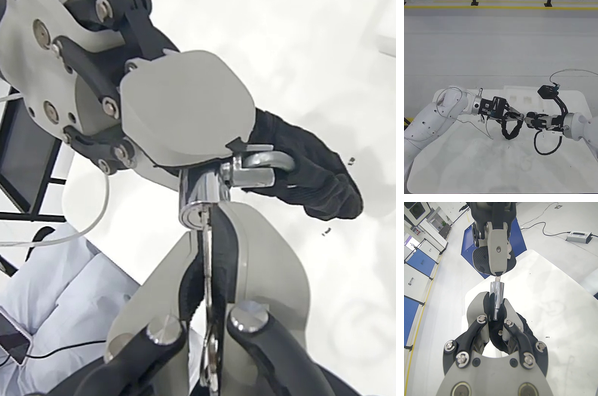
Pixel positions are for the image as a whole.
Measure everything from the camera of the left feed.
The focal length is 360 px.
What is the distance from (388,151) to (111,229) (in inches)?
17.26

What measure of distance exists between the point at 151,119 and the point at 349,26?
37.0 cm

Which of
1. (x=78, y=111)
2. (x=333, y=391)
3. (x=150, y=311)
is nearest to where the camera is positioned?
(x=333, y=391)

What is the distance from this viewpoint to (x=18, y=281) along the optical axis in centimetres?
85.2

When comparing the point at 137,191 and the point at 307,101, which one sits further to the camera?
the point at 137,191

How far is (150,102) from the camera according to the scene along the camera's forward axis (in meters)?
0.137

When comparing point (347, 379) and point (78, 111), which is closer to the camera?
point (78, 111)

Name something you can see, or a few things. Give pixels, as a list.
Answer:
- key (208, 306)

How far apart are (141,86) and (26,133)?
1237 mm

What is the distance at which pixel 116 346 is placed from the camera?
0.085 metres

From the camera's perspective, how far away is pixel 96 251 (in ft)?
2.634

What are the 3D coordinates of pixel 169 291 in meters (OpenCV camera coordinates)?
(-0.009, 0.027, 0.100)

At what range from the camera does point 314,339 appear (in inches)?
15.55

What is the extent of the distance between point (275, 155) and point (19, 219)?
113.0cm

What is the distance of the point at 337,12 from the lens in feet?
1.362

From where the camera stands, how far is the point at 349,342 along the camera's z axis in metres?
0.371

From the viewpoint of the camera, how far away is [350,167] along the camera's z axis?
1.285 feet

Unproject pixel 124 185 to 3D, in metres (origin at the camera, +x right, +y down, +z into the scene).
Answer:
(-0.125, -0.018, 0.605)
